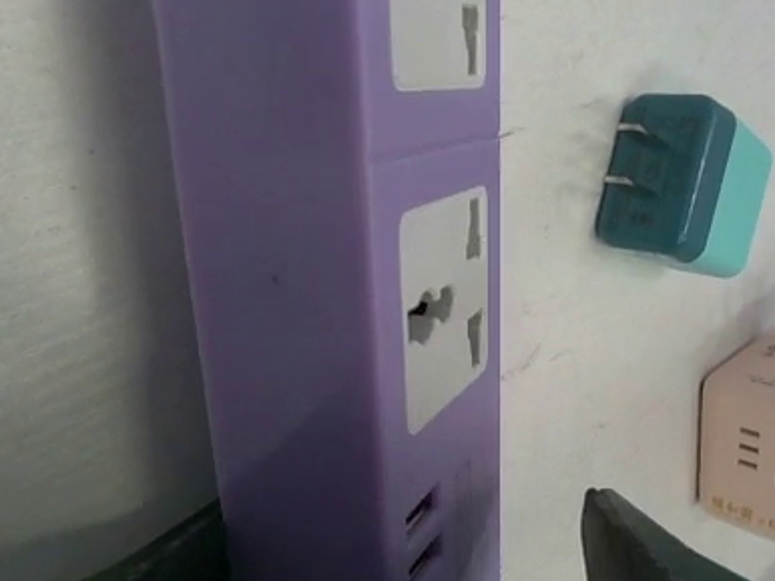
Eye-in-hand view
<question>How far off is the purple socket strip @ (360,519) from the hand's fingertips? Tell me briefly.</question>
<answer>From the end effector fingertips to the purple socket strip @ (360,519) it is 1.5 inches.</answer>
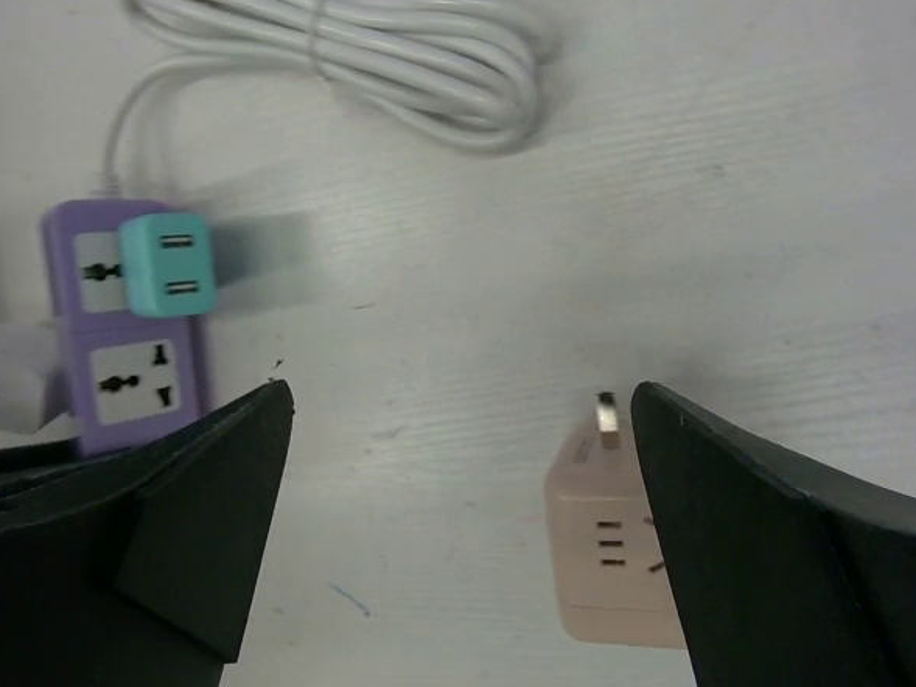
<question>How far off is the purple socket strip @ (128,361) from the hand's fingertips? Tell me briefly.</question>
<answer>From the end effector fingertips to the purple socket strip @ (128,361) it is 7.3 inches.</answer>
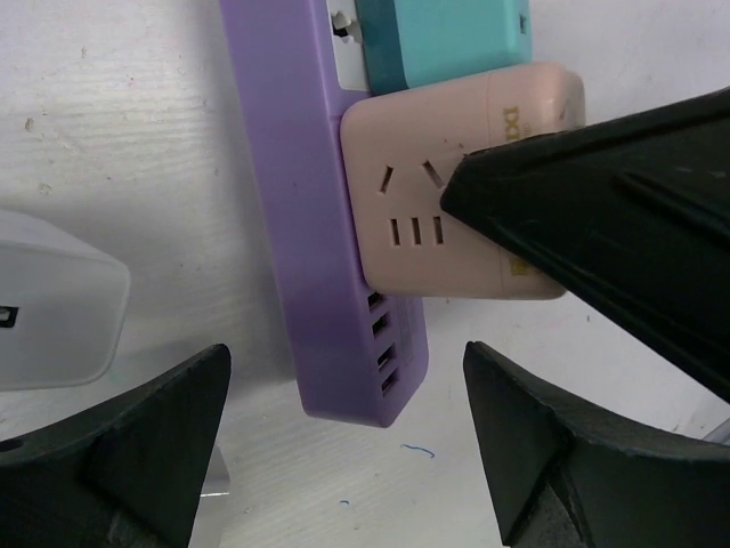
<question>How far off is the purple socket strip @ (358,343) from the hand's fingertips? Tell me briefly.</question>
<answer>From the end effector fingertips to the purple socket strip @ (358,343) it is 0.5 inches.</answer>
